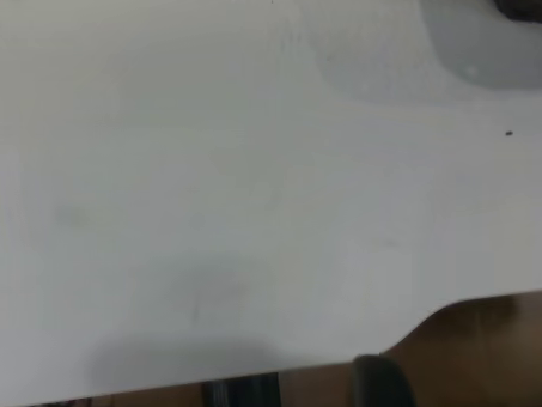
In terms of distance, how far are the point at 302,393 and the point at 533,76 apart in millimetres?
833

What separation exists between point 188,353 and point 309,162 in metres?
0.124

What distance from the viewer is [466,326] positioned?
1.255 metres

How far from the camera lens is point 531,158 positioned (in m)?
0.418

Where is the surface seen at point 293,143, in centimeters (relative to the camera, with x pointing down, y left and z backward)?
(-3.4, -1.3, -41.1)

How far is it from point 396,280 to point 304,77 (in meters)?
0.125

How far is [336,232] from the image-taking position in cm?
40.3

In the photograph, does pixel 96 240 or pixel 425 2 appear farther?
pixel 425 2

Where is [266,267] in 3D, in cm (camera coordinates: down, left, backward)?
(3.5, 0.3, -39.7)

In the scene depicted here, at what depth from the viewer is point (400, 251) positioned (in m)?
0.403

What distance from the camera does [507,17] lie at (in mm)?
431

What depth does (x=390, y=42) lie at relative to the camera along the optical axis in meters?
0.425

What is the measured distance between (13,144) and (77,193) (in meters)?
0.044

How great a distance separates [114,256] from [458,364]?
3.184 ft

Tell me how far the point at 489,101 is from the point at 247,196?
0.146 metres

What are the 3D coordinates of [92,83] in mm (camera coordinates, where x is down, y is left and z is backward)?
(-67, 99, -409)

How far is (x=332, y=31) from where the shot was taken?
0.424 m

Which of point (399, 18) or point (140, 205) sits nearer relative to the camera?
point (140, 205)

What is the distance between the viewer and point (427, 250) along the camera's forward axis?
40.4 cm

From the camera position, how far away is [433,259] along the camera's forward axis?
404 millimetres

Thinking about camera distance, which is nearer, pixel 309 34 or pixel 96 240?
pixel 96 240
